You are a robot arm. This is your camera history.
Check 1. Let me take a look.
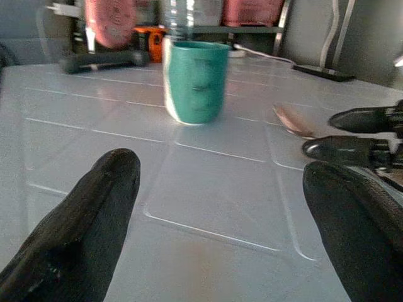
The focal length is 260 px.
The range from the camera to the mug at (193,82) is 27.8 cm.
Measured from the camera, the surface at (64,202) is 6.7 cm away.
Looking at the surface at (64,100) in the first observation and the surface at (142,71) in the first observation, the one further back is the surface at (142,71) in the first observation.
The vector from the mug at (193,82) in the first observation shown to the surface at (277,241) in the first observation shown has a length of 18.3 cm.
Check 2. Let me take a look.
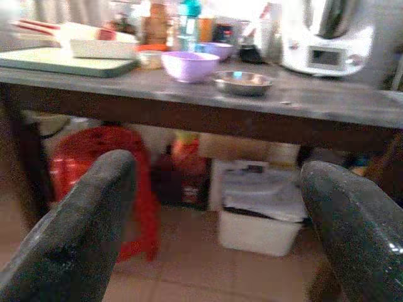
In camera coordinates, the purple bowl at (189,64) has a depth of 59.6 cm.
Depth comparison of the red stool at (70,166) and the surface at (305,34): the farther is the surface at (305,34).
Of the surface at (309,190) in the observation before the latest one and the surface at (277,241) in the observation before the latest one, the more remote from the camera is the surface at (277,241) in the observation before the latest one.
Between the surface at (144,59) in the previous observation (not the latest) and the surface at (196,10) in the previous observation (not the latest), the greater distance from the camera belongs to the surface at (196,10) in the previous observation (not the latest).
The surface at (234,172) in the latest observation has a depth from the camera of 109.2 cm.
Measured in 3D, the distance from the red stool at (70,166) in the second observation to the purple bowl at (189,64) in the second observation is 47.1 cm.
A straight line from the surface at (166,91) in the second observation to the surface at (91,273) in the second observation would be 53.5 cm long.
